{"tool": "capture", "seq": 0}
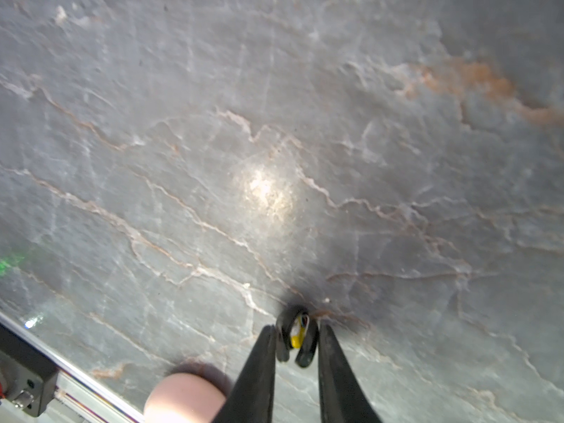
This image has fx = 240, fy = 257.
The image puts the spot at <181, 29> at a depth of 0.073 m.
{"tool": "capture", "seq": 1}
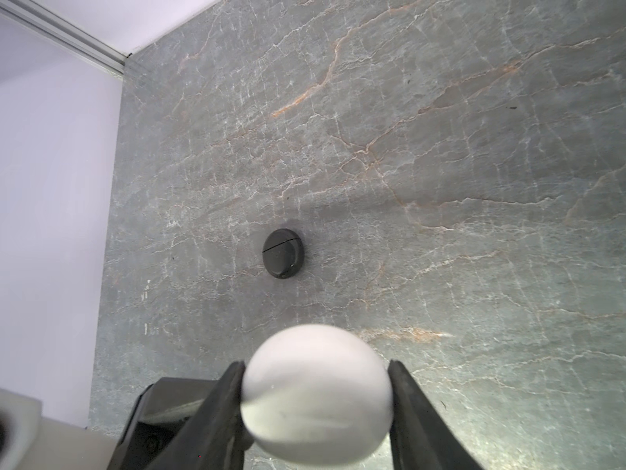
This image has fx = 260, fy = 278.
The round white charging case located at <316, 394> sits 0.076 m from the camera.
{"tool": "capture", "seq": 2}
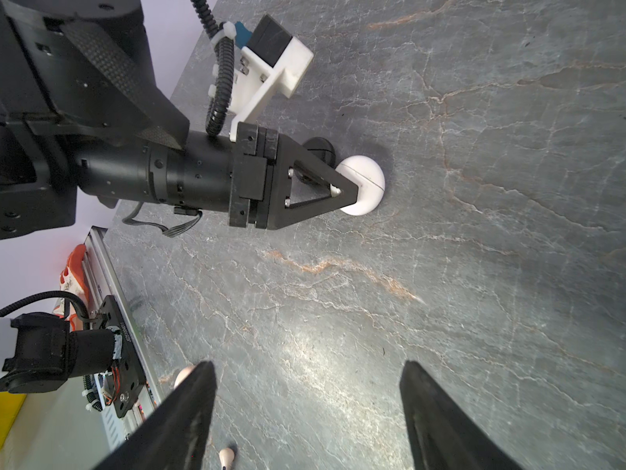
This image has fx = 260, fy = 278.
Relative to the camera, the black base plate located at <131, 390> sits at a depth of 0.387 m.
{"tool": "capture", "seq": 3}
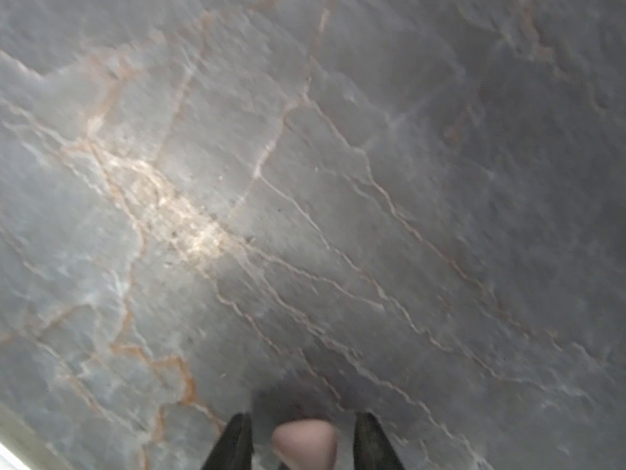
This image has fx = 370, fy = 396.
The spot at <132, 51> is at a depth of 0.080 m.
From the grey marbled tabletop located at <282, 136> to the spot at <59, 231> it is 0.059 m.
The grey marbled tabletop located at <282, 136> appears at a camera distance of 0.086 m.
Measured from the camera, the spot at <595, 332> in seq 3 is 0.100 m away.
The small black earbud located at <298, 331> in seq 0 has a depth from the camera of 0.095 m.
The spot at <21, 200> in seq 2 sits 0.144 m from the camera.
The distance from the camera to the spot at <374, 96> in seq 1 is 0.255 m.
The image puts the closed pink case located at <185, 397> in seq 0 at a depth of 0.123 m.
